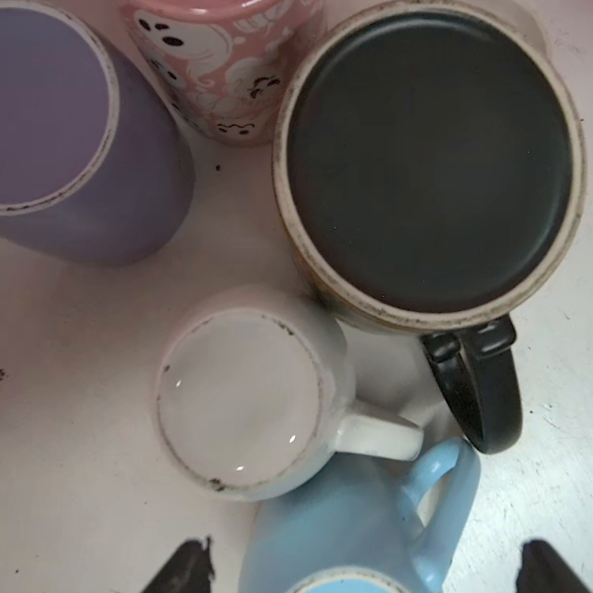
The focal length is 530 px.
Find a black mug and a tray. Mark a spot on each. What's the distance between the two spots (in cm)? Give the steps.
Black mug: at (430, 143), depth ≈ 17.1 cm
Tray: at (10, 510), depth ≈ 24.6 cm
Gap in the image plane ≈ 23.5 cm
Depth gap = 24.6 - 17.1 = 7.5 cm
Straight-line distance = √(gap in the image plane² + depth gap²) = √(23.5² + 7.5²) = 24.7 cm
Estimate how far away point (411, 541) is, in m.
0.18
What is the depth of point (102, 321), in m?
0.26
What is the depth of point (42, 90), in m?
0.18
